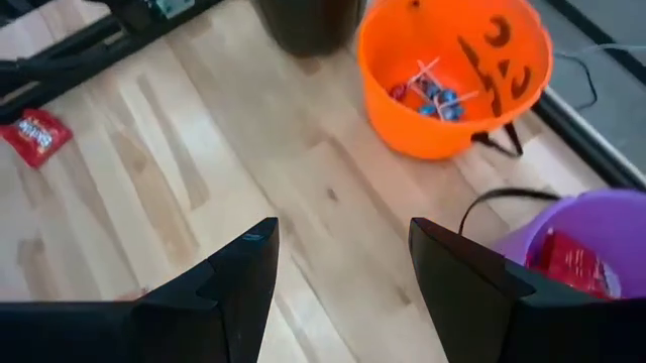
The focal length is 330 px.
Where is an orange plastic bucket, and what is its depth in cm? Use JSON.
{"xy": [486, 35], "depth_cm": 36.9}
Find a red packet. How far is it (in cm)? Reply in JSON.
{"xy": [36, 135], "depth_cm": 46.3}
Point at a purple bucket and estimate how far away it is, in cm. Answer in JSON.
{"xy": [600, 217], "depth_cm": 28.9}
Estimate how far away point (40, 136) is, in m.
0.462
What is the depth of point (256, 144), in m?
0.443
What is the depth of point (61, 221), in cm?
43.3
